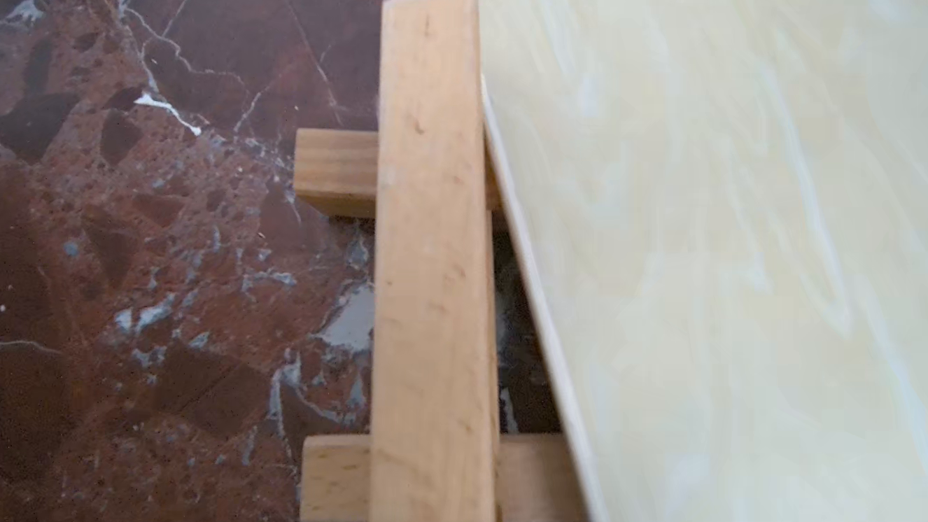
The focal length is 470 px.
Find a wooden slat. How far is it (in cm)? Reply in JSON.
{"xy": [434, 368], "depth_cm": 7.6}
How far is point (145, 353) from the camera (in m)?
0.138
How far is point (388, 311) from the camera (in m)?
0.080
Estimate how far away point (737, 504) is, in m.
0.102
